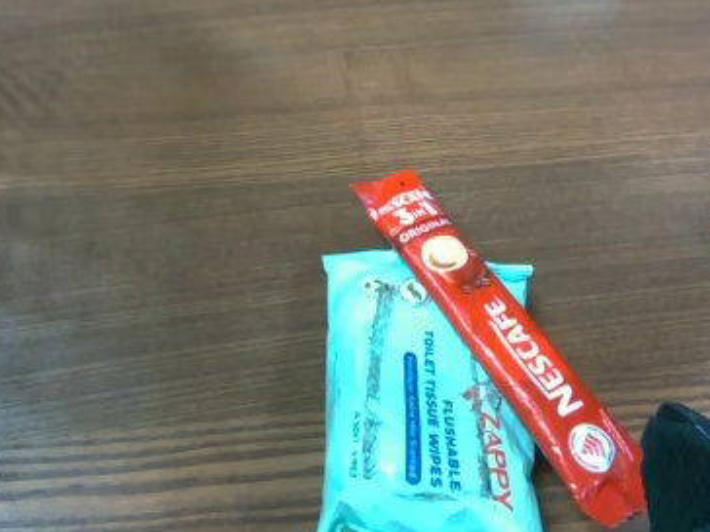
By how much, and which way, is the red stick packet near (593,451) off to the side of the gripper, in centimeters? right: 8.7 centimeters
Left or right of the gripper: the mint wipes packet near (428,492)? right
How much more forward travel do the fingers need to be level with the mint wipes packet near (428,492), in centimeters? approx. 6.3 centimeters
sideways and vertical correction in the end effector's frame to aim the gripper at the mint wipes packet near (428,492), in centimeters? right: 3.3 centimeters; down: 8.5 centimeters
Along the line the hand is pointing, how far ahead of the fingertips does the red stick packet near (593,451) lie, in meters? approx. 0.075 meters
